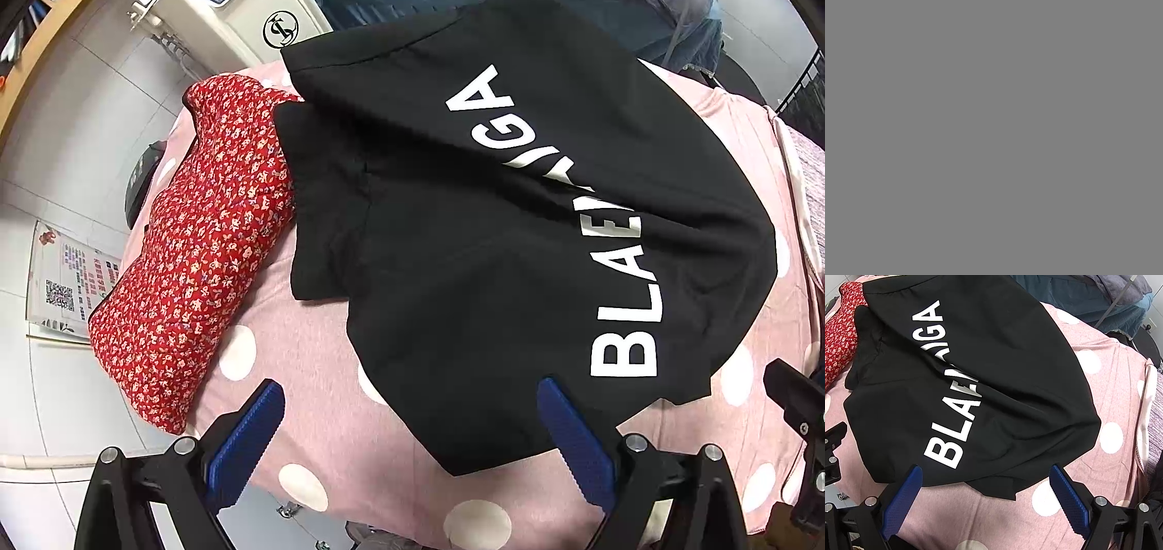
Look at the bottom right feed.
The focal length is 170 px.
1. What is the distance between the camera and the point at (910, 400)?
The estimated depth of the point at (910, 400) from the camera is 10.4 inches.
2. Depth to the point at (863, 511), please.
The depth at the point at (863, 511) is 2.2 inches.
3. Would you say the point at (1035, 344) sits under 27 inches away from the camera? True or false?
True.
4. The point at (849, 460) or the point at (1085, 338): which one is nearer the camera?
When the point at (849, 460) and the point at (1085, 338) are compared by distance to the camera, the closer is the point at (849, 460).
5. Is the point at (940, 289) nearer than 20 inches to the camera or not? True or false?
True.
